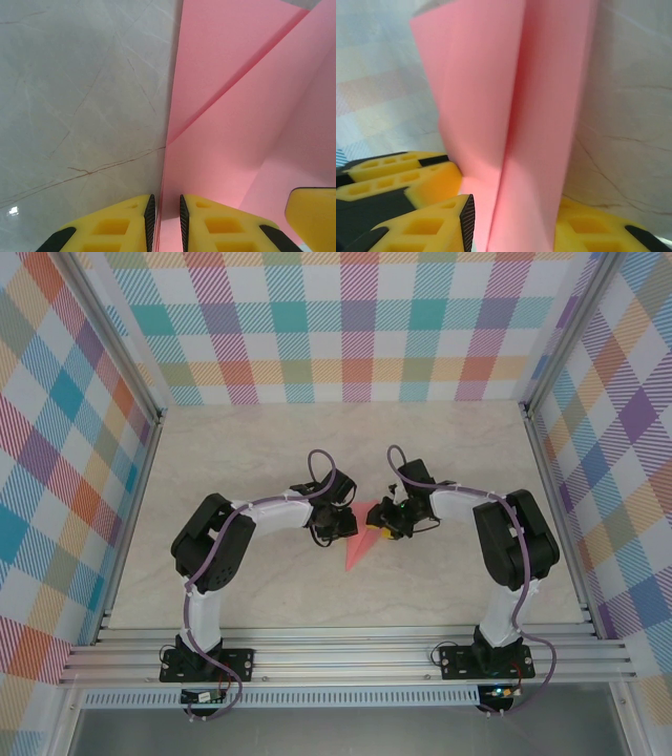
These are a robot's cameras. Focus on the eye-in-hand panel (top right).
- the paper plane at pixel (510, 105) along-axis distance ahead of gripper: 1.4 cm
